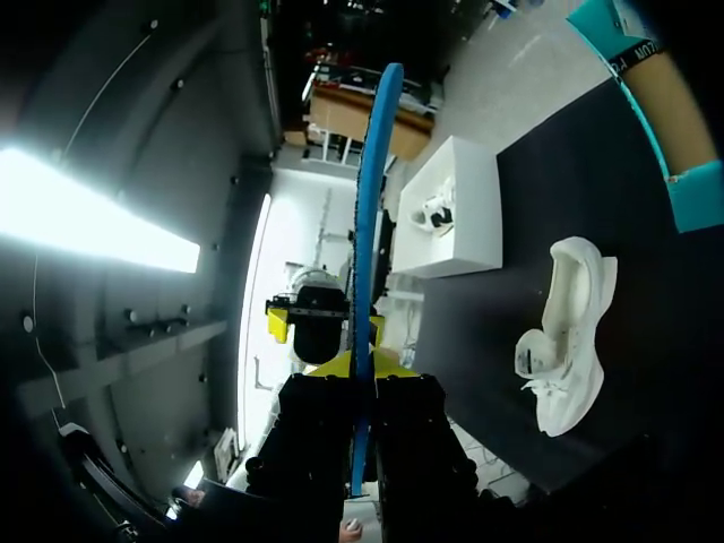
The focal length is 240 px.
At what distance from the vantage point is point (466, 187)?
46.5 centimetres

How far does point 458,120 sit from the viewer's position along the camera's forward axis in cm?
213.3

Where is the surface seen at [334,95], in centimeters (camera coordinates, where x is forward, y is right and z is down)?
(263.6, -38.2, -230.7)

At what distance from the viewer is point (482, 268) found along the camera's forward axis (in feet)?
1.67

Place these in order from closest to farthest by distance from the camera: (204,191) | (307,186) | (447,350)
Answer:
(447,350) → (204,191) → (307,186)

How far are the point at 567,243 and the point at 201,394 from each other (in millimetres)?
5785

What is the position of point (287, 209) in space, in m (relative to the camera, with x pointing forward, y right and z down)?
(4.663, -1.531, -1.153)

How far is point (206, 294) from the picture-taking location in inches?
156.45

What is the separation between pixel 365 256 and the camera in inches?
3.67

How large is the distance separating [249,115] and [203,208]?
1844mm

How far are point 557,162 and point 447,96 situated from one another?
3.00m

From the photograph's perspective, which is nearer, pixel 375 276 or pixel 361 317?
pixel 361 317

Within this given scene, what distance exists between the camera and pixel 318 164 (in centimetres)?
476.5

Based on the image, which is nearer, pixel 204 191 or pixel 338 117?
pixel 338 117

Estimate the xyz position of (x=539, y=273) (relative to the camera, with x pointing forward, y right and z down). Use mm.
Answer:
(361, 331, 13)

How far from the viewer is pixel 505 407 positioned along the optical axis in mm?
356

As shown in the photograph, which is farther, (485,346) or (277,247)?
(277,247)

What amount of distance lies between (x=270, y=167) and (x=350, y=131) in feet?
7.51

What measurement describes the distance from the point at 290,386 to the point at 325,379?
15 millimetres

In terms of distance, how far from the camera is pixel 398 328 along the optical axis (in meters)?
3.10

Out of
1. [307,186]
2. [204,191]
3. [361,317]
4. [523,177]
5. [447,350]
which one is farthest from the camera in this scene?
[307,186]

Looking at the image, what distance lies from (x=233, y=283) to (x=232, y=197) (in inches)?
72.25

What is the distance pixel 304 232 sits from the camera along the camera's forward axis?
4.67 meters
